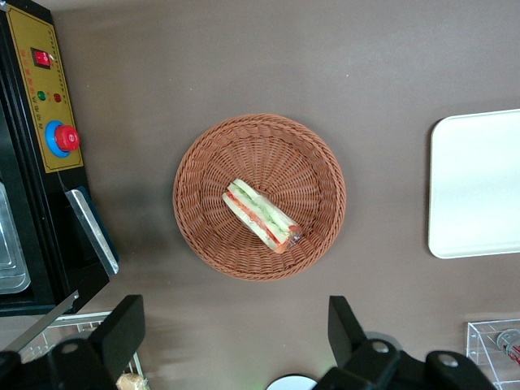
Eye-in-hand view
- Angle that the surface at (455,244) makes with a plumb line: 89 deg
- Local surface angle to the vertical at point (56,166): 1 deg
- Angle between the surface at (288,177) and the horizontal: 2 deg
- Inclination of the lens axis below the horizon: 75 deg
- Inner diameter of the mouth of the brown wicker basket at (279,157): 0.273m
